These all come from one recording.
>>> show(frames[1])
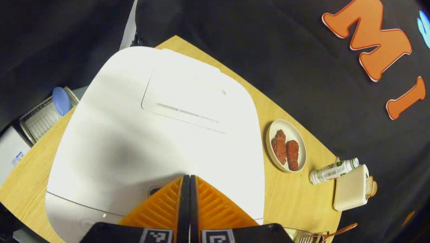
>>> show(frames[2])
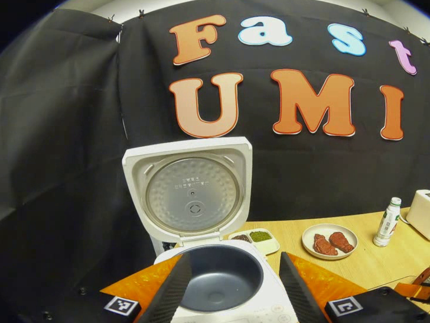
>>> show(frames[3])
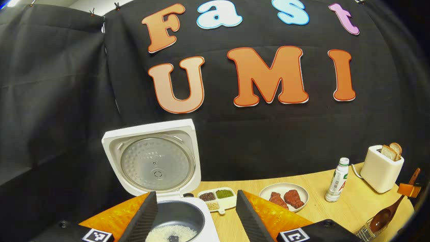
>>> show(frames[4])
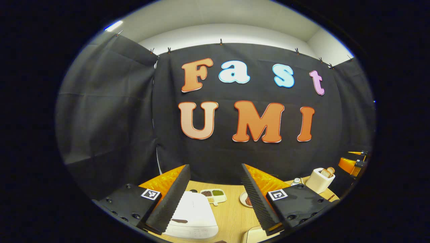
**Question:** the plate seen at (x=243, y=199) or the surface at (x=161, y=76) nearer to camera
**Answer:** the plate seen at (x=243, y=199)

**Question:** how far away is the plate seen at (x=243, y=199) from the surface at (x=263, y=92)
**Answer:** 32.3 inches

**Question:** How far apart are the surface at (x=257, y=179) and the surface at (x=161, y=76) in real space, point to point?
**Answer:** 45.2 inches

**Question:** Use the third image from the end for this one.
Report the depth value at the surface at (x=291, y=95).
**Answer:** 26.3 inches

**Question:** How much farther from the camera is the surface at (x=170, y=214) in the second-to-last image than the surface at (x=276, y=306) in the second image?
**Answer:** 9.8 inches

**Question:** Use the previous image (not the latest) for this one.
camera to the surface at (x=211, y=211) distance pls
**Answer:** 21.6 inches

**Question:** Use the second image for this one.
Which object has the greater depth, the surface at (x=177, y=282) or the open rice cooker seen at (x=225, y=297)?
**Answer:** the open rice cooker seen at (x=225, y=297)

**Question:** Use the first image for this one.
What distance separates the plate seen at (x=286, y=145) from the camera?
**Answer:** 22.8 inches

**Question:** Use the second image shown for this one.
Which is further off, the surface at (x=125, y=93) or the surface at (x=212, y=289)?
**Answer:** the surface at (x=125, y=93)

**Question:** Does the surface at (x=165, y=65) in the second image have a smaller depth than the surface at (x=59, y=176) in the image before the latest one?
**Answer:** no

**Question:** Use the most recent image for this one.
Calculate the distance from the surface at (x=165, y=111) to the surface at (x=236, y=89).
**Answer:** 25.7 inches

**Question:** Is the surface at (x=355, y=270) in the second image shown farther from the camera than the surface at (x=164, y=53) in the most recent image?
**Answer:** no

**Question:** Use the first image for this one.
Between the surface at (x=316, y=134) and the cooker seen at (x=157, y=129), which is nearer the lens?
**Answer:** the cooker seen at (x=157, y=129)

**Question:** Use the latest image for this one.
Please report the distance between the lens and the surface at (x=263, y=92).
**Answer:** 26.5 inches

